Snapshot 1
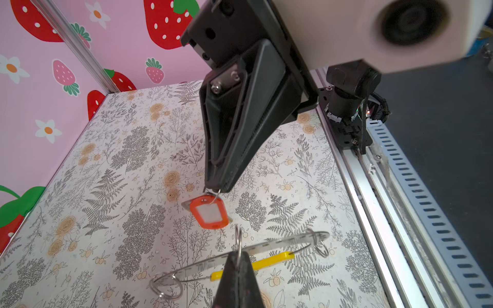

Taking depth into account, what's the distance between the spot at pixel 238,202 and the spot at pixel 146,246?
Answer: It comes to 189 mm.
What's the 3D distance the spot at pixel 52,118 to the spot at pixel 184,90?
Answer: It comes to 385 mm.
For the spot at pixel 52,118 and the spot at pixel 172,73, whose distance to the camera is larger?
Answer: The spot at pixel 172,73, it's more distant.
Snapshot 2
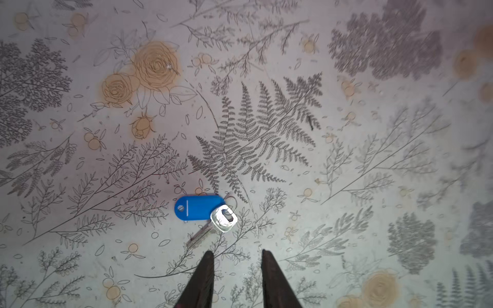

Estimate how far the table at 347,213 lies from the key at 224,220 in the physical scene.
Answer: Looks like 129 mm.
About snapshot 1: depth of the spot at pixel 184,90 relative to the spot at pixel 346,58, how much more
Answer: Roughly 497 mm.
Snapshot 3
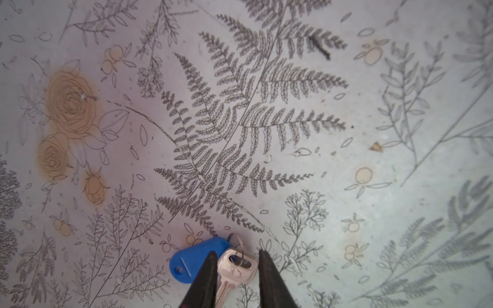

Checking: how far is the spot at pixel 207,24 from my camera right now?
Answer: Somewhere near 96 mm.
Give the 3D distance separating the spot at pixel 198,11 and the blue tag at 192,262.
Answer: Around 142 mm.
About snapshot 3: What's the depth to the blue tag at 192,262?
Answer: Estimated at 115 mm.
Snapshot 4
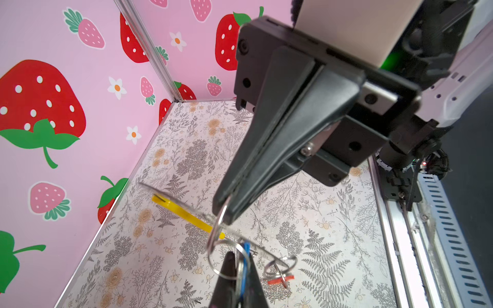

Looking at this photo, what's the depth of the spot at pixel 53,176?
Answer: 421 mm from the camera.
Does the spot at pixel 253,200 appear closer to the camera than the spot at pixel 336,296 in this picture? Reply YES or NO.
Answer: YES
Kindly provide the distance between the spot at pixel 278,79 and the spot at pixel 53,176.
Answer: 587 mm or so.
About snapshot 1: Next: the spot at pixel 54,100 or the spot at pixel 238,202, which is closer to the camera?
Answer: Closer: the spot at pixel 238,202
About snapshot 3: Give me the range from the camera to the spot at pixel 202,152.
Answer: Maybe 106 mm.
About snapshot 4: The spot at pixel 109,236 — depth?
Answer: Its depth is about 487 mm.
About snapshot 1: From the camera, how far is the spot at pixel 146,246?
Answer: The depth is 326 mm.
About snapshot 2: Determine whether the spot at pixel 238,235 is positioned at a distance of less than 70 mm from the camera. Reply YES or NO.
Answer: NO
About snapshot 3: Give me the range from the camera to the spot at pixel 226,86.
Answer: Looks like 98 mm.
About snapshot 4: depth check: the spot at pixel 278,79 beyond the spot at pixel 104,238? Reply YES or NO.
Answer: NO
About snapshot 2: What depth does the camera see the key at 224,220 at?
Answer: That's 166 mm.
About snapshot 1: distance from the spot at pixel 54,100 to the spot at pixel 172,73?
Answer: I'd say 355 mm.
